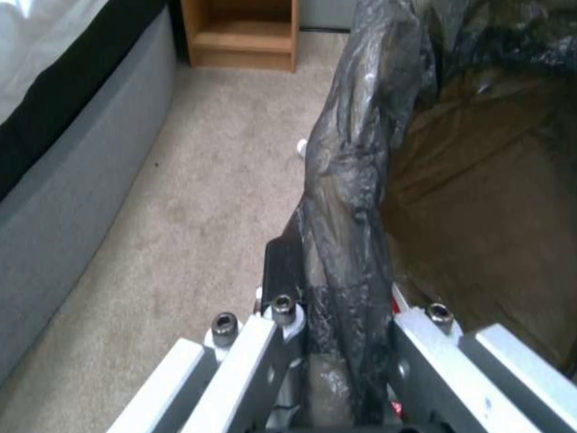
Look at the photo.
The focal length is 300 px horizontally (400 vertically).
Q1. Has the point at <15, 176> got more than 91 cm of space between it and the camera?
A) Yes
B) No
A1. B

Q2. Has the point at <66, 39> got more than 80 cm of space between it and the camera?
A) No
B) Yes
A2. A

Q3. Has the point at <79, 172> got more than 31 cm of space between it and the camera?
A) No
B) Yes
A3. B

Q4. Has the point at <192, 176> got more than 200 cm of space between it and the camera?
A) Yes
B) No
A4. B

